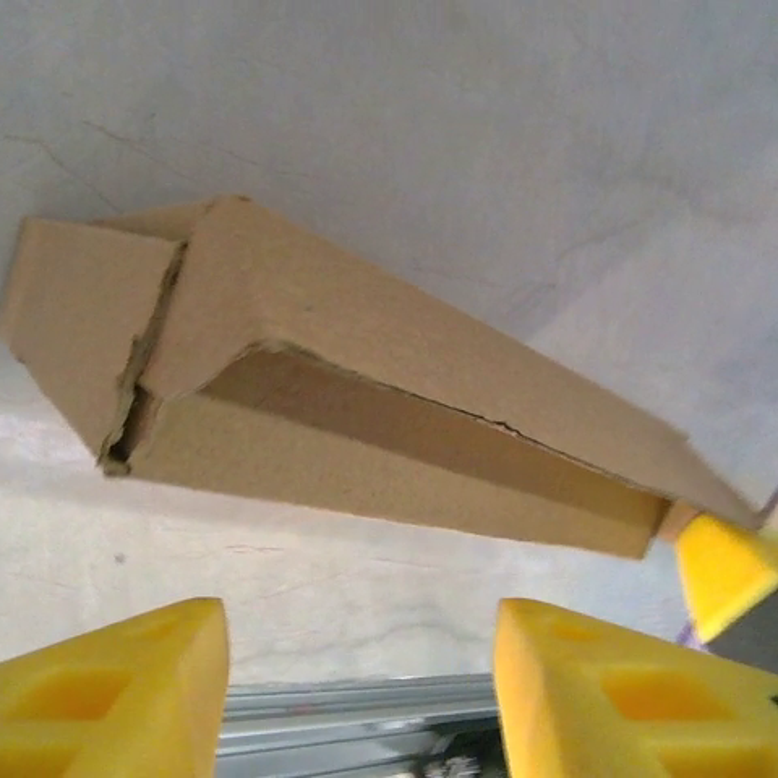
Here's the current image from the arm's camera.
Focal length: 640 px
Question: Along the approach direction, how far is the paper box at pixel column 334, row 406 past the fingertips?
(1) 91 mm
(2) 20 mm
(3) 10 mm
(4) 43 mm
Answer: (4) 43 mm

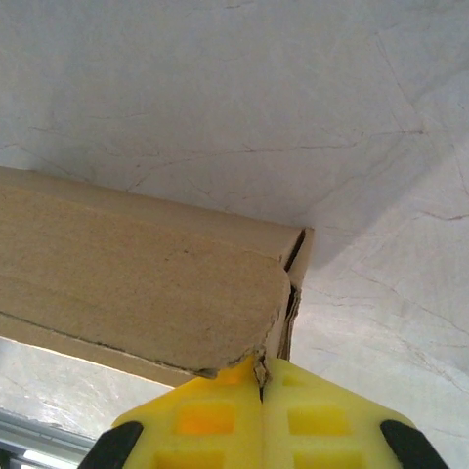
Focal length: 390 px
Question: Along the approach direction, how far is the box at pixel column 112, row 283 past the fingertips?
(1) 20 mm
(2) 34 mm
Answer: (1) 20 mm

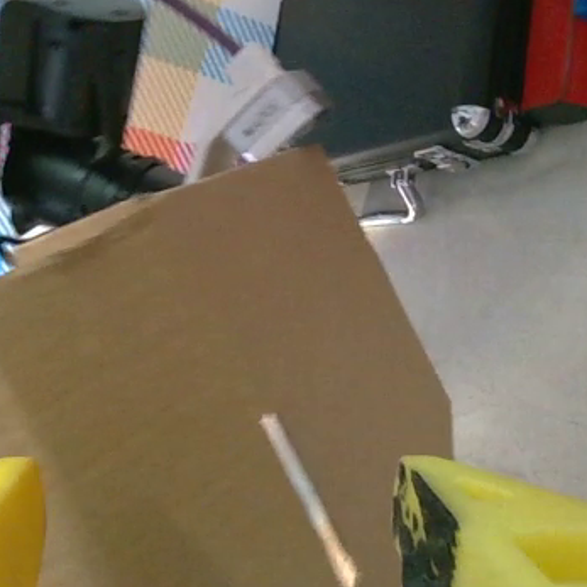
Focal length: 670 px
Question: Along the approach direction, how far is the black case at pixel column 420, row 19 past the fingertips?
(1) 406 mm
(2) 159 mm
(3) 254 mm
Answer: (1) 406 mm

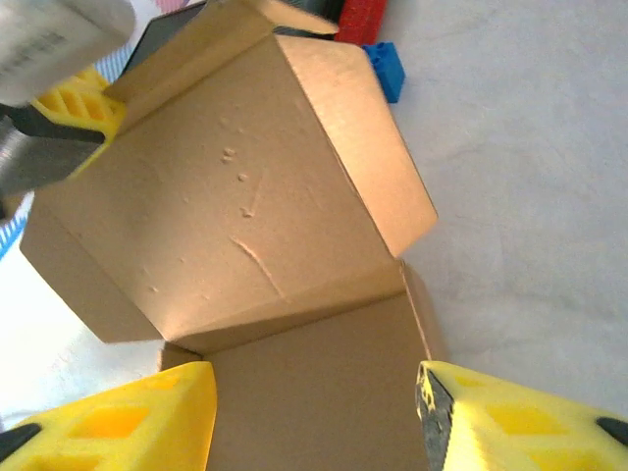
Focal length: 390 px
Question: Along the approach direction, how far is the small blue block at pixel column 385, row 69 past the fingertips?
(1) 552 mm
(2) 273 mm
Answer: (2) 273 mm

